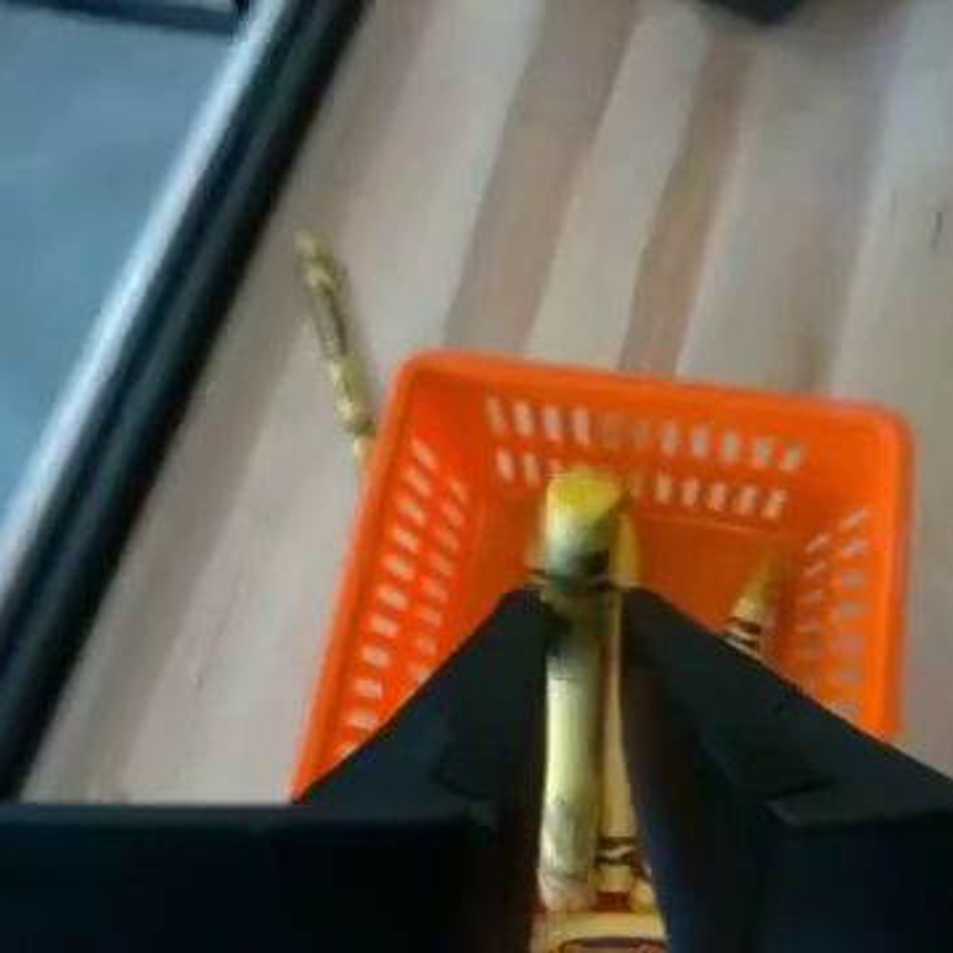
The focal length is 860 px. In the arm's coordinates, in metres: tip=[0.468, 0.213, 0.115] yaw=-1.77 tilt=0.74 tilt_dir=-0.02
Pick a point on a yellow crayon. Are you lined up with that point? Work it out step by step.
Yellow crayon: pixel (578, 636)
Spot straight below the gripper: (626, 729)
Gap right in the picture ~ -0.002 m
Gap up in the picture ~ 0.000 m
Picture right, in the arm's axes = (cos(yaw), sin(yaw)) = (cos(-1.77), sin(-1.77)) = (-0.198, -0.980)
Picture up, in the arm's axes = (-sin(yaw), cos(yaw)) = (0.980, -0.198)
Move = gap right * picture right + gap up * picture up = -0.002 * (-0.198, -0.980) + 0.000 * (0.980, -0.198) = (0.000, 0.002) m
Target = tip + move = (0.468, 0.213) + (0.000, 0.002) = (0.468, 0.215) m
Length of the move = sqrt(0.000**2 + 0.002**2) = 0.002 m
Lined up (within 0.02 m)? 0.002 < 0.02, so yes
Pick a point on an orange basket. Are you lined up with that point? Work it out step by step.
Orange basket: pixel (424, 491)
Spot straight below the gripper: (626, 729)
Gap right in the picture ~ -0.046 m
Gap up in the picture ~ 0.056 m
Picture right, in the arm's axes = (cos(yaw), sin(yaw)) = (cos(-1.77), sin(-1.77)) = (-0.198, -0.980)
Picture up, in the arm's axes = (-sin(yaw), cos(yaw)) = (0.980, -0.198)
Move = gap right * picture right + gap up * picture up = -0.046 * (-0.198, -0.980) + 0.056 * (0.980, -0.198) = (0.064, 0.034) m
Target = tip + move = (0.468, 0.213) + (0.064, 0.034) = (0.532, 0.247) m
Length of the move = sqrt(0.064**2 + 0.034**2) = 0.072 m
Lined up (within 0.02 m)? 0.072 >= 0.02, so no
